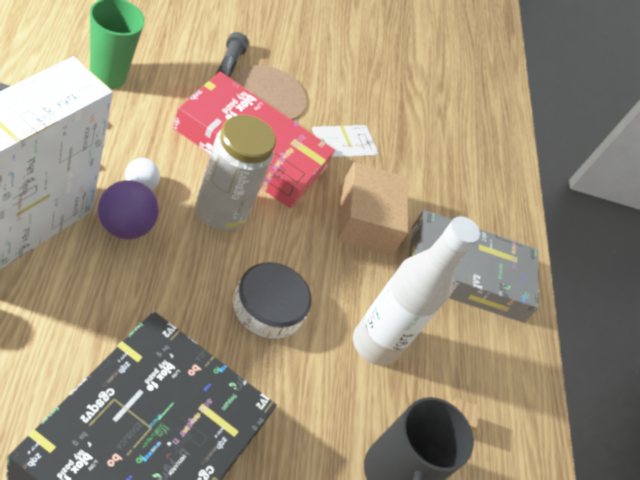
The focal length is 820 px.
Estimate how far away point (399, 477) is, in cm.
80.9
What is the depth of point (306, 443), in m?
0.862
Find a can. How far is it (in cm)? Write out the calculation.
Location: (272, 300)
Endpoints: (255, 334), (288, 267)
Span in the image = sqrt((288 - 255)**2 + (334 - 267)**2) = 75 px
Actual span ~ 8.8 cm
Depth = focal length * actual span / span in the image = 820 * 8.8 / 75 = 96.2 cm
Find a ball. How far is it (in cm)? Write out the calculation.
Location: (144, 172)
Endpoints: (129, 166), (159, 178)
Span in the image = sqrt((159 - 129)**2 + (178 - 166)**2) = 32 px
Actual span ~ 3.8 cm
Depth = focal length * actual span / span in the image = 820 * 3.8 / 32 = 97.4 cm
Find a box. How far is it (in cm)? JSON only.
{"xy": [292, 141], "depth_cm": 105.3}
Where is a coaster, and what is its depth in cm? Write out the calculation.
Location: (274, 89)
Endpoints: (246, 68), (304, 106)
Span in the image = sqrt((304 - 246)**2 + (106 - 68)**2) = 69 px
Actual span ~ 9.8 cm
Depth = focal length * actual span / span in the image = 820 * 9.8 / 69 = 116.5 cm
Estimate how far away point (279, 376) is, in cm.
89.7
